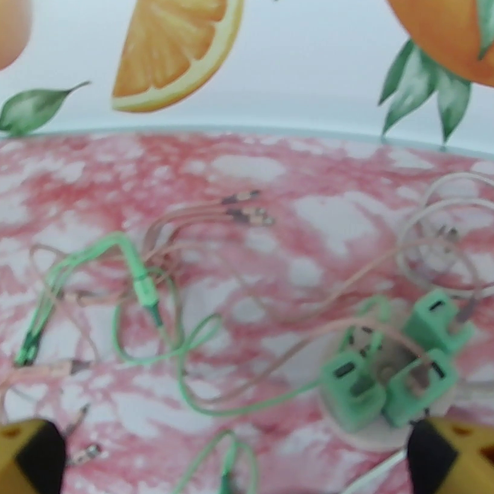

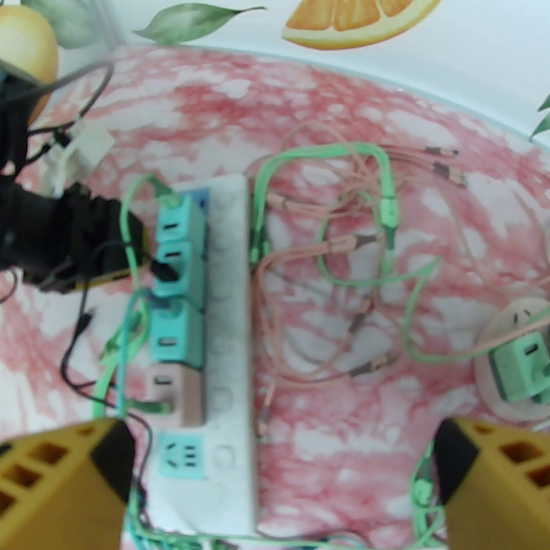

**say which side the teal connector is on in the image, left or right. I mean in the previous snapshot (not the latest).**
right

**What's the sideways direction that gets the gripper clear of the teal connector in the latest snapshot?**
right

